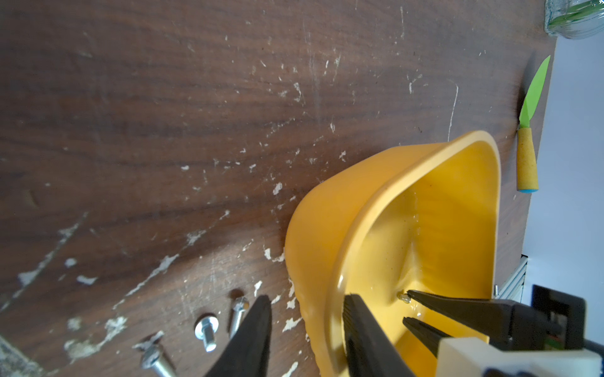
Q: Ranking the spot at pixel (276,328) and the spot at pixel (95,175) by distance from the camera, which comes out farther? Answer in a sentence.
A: The spot at pixel (276,328) is deeper.
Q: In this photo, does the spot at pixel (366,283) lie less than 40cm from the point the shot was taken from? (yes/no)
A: Yes
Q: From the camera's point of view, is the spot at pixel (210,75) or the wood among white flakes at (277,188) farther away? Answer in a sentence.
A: It would be the wood among white flakes at (277,188).
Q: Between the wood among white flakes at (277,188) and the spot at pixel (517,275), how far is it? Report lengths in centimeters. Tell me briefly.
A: Straight line: 71.7cm.
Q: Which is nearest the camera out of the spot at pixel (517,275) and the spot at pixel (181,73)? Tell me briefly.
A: Going with the spot at pixel (181,73).
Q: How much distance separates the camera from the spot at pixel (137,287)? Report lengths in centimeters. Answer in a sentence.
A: It's about 9.8cm away.
